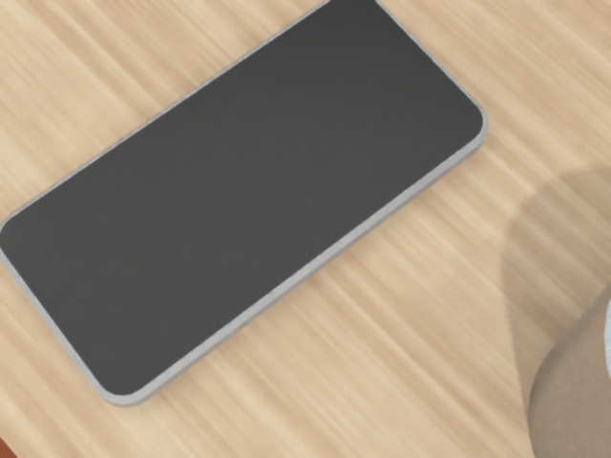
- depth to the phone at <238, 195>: 30.6 cm
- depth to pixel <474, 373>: 29.5 cm
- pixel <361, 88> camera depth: 31.9 cm
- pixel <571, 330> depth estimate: 26.2 cm
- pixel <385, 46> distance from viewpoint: 32.4 cm
